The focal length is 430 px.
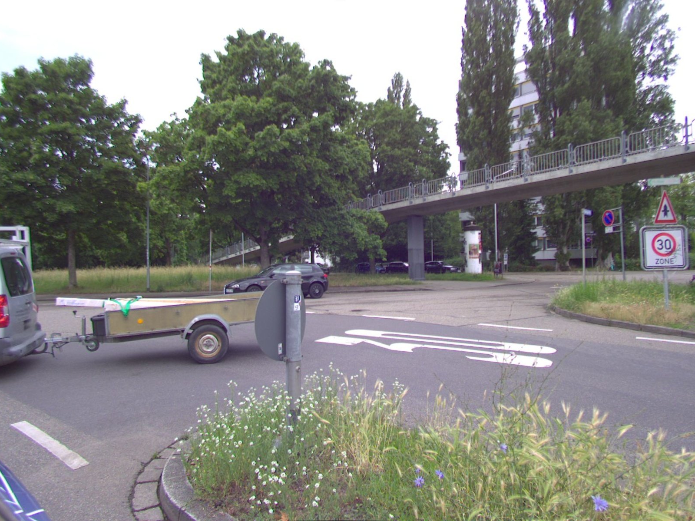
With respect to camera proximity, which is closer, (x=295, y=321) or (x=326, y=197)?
(x=295, y=321)

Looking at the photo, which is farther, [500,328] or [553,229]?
[553,229]

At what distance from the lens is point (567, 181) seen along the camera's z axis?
21.6 meters

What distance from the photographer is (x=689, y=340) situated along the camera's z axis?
7.89m

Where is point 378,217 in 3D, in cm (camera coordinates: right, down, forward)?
(189, -260, 2696)

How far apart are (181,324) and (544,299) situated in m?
14.4

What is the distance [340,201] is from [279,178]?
6.97 metres

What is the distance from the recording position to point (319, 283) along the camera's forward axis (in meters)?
17.5

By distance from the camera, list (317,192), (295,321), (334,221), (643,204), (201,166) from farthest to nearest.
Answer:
(643,204) → (334,221) → (317,192) → (201,166) → (295,321)

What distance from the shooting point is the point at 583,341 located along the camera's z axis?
759cm

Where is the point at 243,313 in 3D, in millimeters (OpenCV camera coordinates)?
(-1559, 779, 6505)

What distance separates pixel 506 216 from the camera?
4618 cm

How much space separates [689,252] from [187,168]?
17668 mm

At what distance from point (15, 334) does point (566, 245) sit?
46.6 m

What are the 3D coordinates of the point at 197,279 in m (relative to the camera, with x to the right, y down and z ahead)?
(-9.56, 1.19, 27.53)

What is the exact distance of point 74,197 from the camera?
71.5 feet

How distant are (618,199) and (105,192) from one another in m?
39.8

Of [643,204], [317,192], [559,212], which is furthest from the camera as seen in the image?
[643,204]

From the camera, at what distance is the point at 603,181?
67.3ft

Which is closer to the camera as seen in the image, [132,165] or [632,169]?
[632,169]

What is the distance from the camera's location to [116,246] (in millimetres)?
23849

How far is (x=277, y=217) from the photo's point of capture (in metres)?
25.8

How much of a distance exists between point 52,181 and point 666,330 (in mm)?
26707
